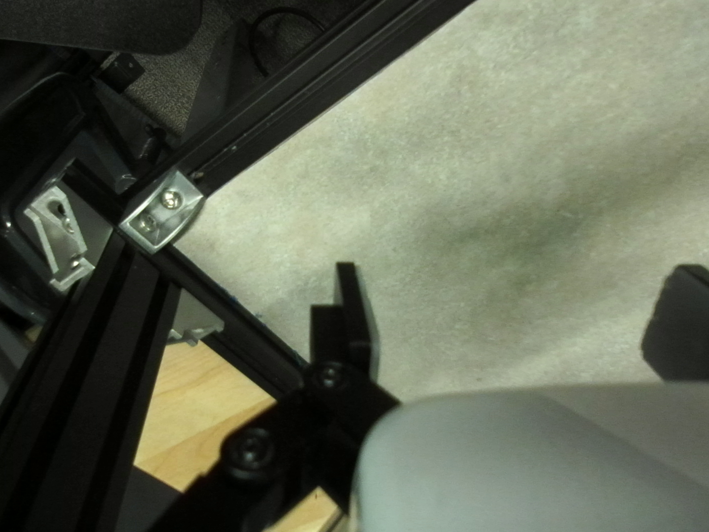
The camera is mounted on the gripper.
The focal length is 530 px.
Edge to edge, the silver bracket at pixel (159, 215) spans 2.3 cm.
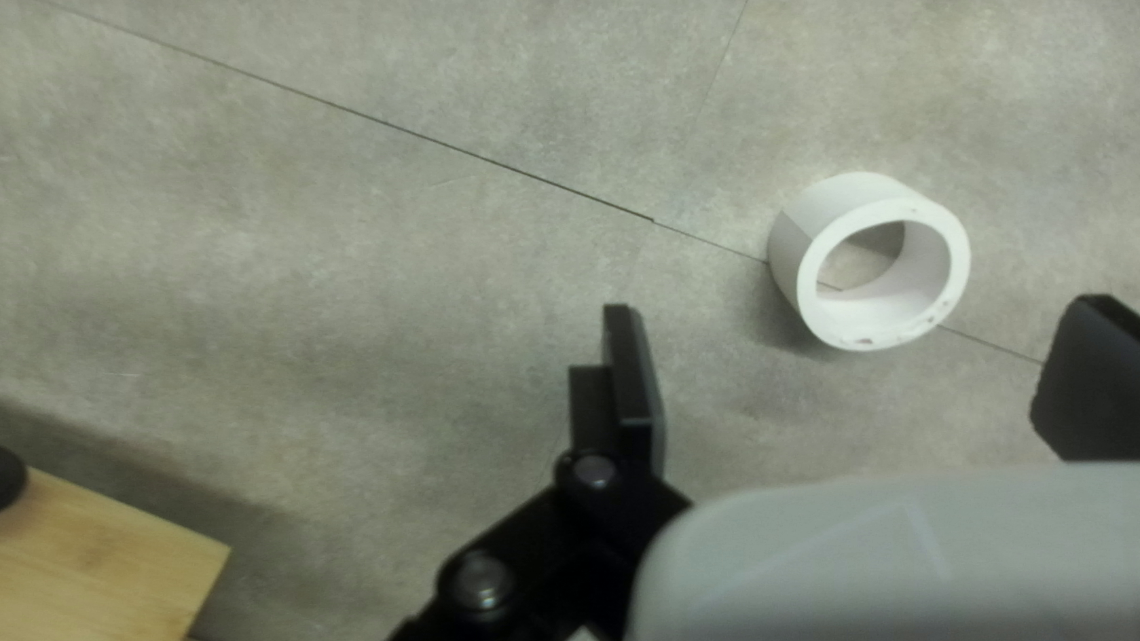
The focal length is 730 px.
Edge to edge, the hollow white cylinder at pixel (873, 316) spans 6.3 cm.
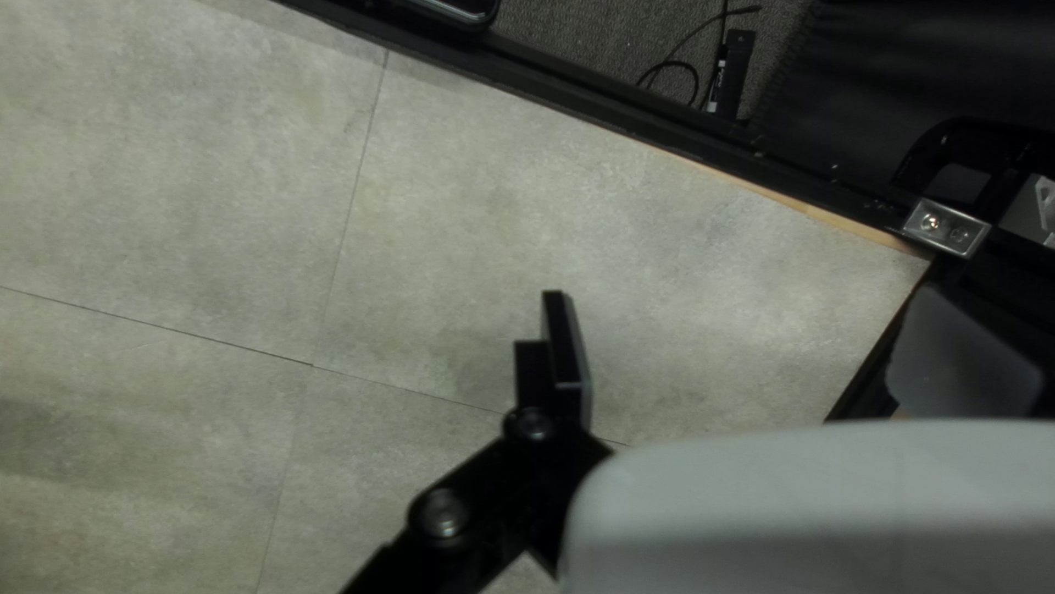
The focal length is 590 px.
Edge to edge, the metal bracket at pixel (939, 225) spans 2.0 cm.
